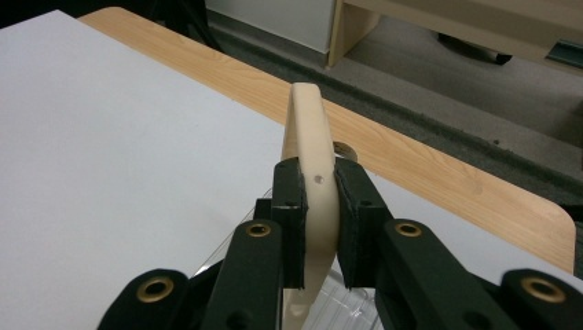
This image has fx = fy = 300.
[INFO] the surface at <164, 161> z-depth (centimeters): 31
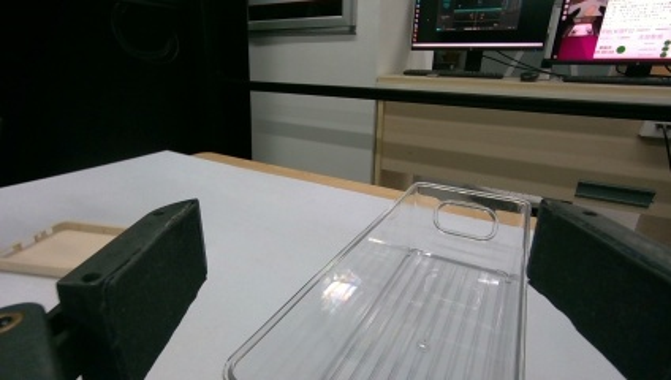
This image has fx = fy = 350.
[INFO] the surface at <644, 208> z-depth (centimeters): 117
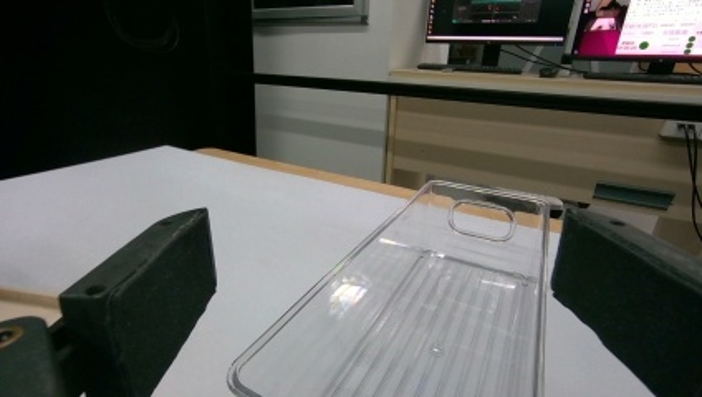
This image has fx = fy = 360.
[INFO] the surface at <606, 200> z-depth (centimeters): 126
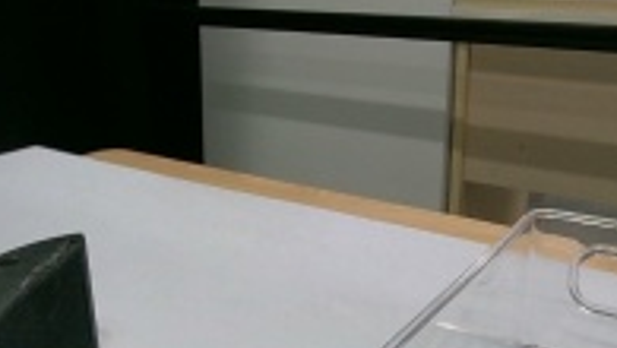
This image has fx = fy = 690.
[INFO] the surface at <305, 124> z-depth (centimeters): 179
